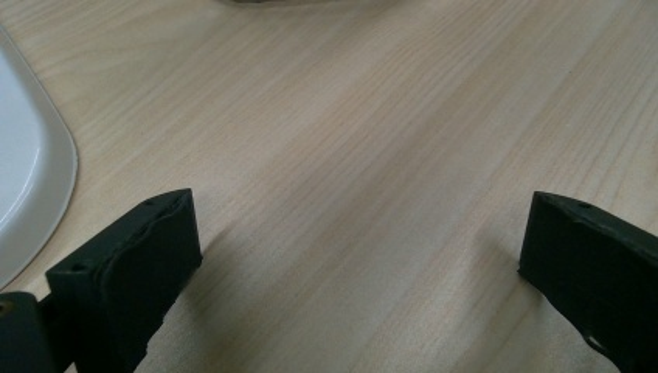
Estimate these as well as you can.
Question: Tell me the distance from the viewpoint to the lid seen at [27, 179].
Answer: Roughly 96 millimetres.

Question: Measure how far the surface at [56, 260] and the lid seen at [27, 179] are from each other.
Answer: Around 25 millimetres, point to point.

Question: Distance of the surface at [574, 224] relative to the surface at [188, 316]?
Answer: Straight line: 97 millimetres.

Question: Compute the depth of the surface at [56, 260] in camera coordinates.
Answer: 99 millimetres, roughly.

